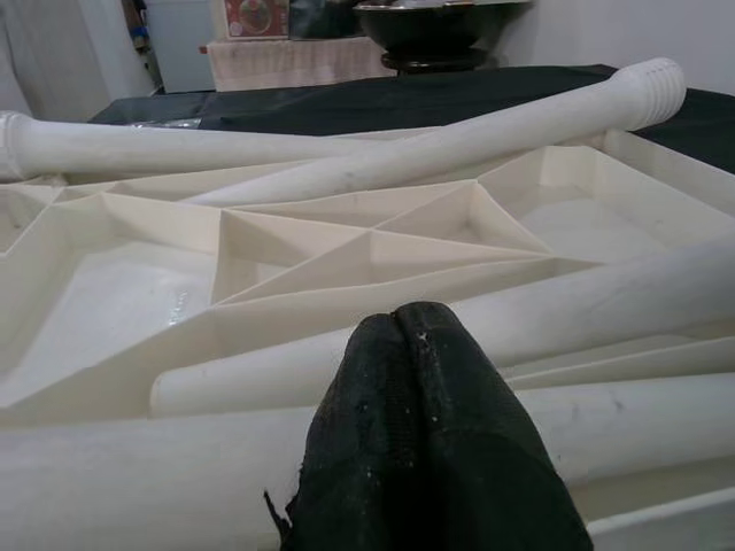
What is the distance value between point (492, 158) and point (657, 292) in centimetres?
19.4

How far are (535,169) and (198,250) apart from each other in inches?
9.81

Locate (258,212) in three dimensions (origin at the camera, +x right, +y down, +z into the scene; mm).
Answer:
(-69, -39, 287)

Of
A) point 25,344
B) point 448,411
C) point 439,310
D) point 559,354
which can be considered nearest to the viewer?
point 448,411

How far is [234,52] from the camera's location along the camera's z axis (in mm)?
1246

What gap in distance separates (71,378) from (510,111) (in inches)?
12.67

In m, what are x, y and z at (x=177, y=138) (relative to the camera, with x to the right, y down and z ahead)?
(-0.142, -0.101, 0.341)

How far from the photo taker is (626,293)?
17.2cm

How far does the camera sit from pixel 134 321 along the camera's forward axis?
0.232m

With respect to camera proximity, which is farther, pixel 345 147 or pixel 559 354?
pixel 345 147

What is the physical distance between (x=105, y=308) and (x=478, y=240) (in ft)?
0.694

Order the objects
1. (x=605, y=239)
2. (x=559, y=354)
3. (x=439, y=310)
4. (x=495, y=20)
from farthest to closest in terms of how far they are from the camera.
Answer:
(x=495, y=20)
(x=605, y=239)
(x=559, y=354)
(x=439, y=310)

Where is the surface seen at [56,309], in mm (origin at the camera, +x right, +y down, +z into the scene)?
(-168, 18, 248)

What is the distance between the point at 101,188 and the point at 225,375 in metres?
0.227

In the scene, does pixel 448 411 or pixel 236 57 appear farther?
pixel 236 57

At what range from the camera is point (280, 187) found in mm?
303

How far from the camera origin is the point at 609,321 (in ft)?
0.558

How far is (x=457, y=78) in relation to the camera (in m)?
0.779

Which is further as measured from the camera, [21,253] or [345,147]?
[345,147]

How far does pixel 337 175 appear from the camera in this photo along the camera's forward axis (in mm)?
309

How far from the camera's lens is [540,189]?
14.14 inches

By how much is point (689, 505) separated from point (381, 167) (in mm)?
248

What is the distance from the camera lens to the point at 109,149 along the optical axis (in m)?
0.329
